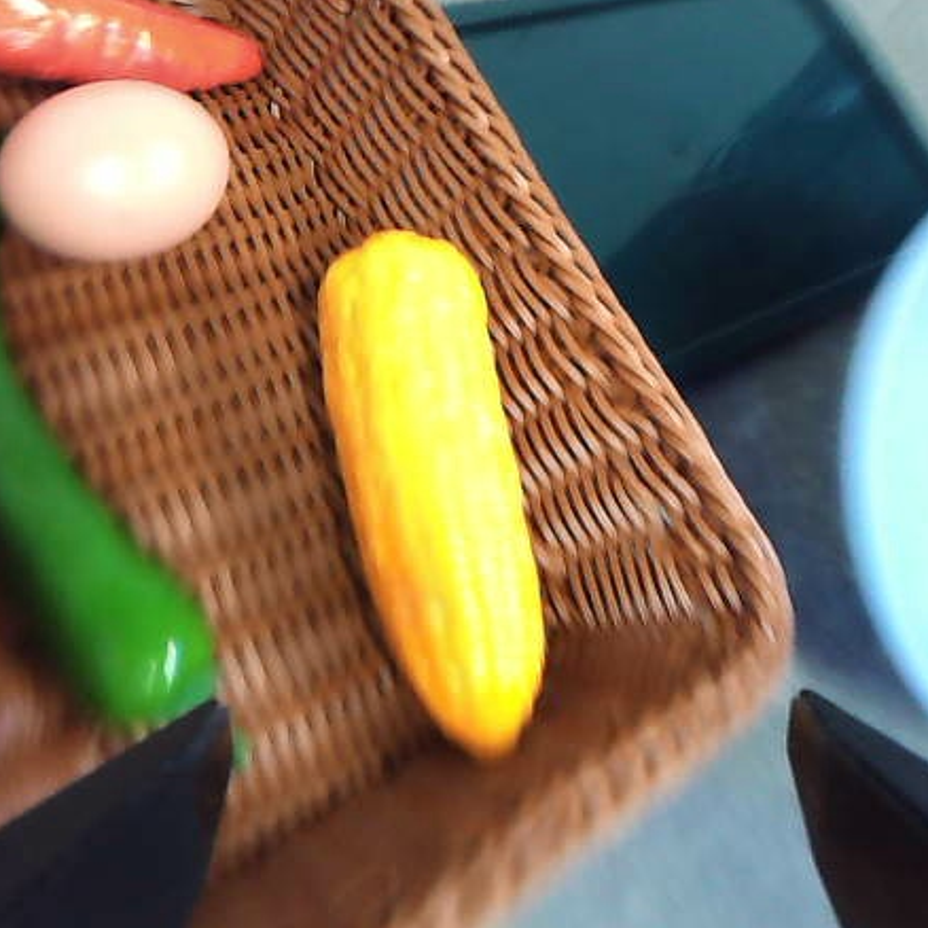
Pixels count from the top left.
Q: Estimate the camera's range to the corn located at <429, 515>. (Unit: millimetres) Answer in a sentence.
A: Along the camera's viewing axis, the corn located at <429, 515> is 236 millimetres out.
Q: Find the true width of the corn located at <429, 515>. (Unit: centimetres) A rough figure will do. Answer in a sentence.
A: The width of the corn located at <429, 515> is 4 centimetres.
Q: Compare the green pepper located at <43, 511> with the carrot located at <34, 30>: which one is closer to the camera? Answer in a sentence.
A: Checking the green pepper located at <43, 511> against the carrot located at <34, 30>, the one with less depth is the green pepper.
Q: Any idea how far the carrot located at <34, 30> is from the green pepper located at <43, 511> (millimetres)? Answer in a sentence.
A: Measured in 3D, the distance from the carrot located at <34, 30> to the green pepper located at <43, 511> is 133 millimetres.
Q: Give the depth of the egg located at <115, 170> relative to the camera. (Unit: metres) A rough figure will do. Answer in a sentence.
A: The z-distance from the camera to the egg located at <115, 170> is 0.25 metres.
